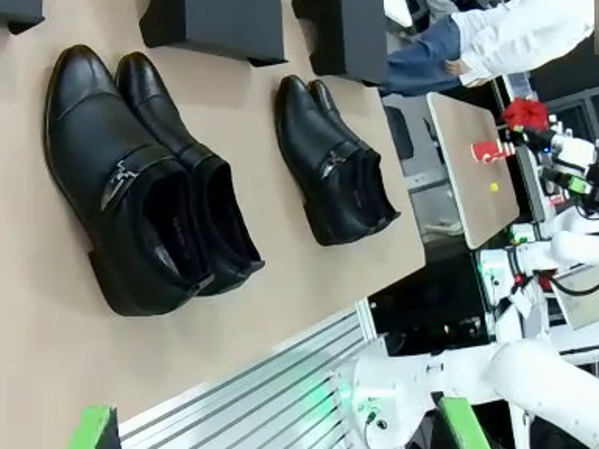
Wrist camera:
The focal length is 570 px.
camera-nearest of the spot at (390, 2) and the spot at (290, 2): The spot at (290, 2)
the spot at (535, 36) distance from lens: 2272 millimeters
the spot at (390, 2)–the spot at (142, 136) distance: 1371 millimeters
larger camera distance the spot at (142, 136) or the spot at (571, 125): The spot at (571, 125)
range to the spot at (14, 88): 470 millimeters
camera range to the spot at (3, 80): 462 millimeters
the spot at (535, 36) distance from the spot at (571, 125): 2597 millimeters
